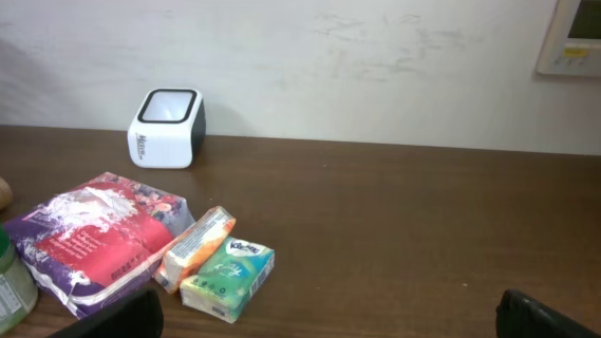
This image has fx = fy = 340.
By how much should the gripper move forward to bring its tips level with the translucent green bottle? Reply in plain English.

Estimated 13.3 centimetres.

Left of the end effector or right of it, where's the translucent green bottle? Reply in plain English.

Left, judging by the image.

